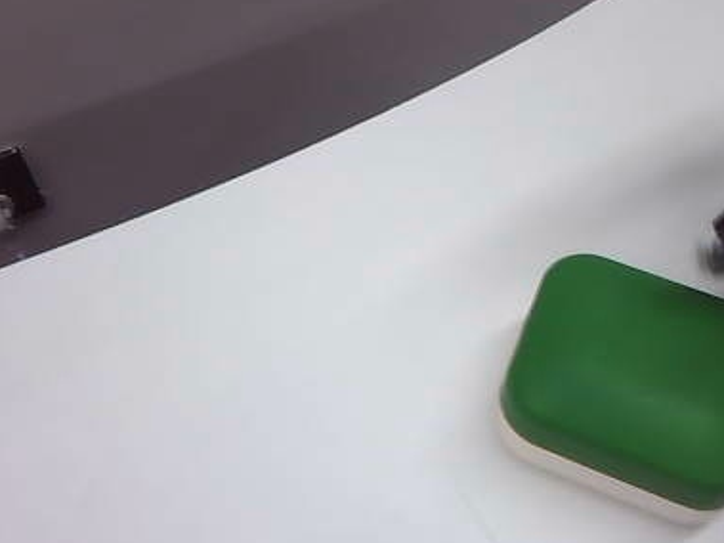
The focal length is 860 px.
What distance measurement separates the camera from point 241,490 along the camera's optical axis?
36.6 centimetres

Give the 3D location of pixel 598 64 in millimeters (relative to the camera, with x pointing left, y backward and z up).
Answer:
(-141, -503, 123)

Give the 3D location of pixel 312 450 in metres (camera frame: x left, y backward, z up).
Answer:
(0.021, -0.374, -0.076)

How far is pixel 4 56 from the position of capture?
0.741m

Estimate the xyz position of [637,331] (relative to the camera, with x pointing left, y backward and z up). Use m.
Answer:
(-0.110, -0.339, -0.024)

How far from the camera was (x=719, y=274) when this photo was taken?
420 millimetres

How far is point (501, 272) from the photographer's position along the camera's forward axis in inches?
16.67

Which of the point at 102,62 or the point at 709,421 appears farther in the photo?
the point at 102,62

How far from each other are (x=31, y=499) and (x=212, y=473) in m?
0.071

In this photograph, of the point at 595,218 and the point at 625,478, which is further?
the point at 595,218

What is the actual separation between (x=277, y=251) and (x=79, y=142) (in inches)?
19.15

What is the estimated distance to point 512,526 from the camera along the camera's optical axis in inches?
13.91

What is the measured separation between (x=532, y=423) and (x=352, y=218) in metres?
0.153

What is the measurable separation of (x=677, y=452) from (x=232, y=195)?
0.819 feet

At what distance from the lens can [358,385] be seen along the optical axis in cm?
39.1

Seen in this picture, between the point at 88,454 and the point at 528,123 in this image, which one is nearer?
the point at 88,454

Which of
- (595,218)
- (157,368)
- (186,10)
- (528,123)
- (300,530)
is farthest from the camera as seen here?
(186,10)

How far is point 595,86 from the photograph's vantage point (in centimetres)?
49.3

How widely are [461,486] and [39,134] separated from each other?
0.606 m

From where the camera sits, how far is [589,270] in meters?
0.357

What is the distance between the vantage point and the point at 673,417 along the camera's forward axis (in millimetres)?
324

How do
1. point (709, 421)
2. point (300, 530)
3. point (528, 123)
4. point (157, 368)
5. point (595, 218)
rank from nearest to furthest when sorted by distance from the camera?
point (709, 421)
point (300, 530)
point (157, 368)
point (595, 218)
point (528, 123)

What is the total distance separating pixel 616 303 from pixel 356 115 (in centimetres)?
70.6
